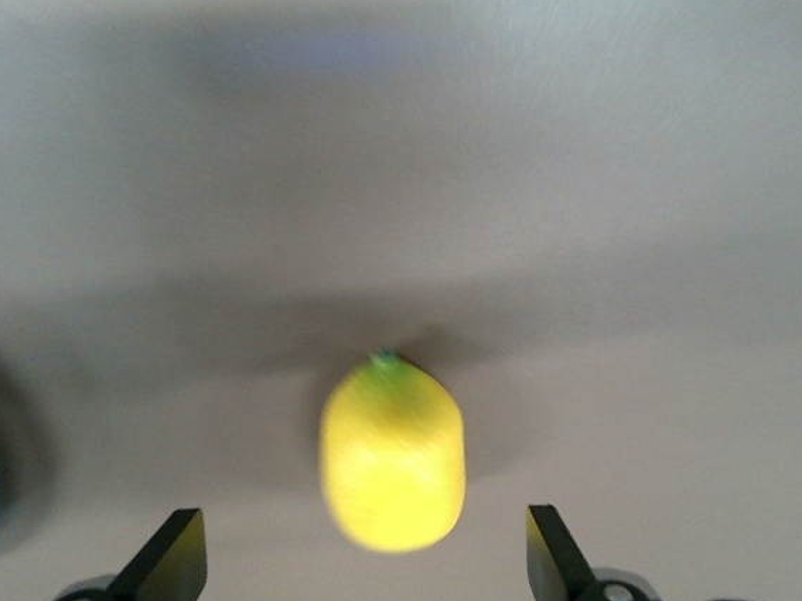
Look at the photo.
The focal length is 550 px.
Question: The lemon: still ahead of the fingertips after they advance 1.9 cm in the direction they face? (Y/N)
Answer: Y

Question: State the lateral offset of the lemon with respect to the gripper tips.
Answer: 0.7 cm right

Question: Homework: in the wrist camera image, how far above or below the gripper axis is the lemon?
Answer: 1.3 cm up

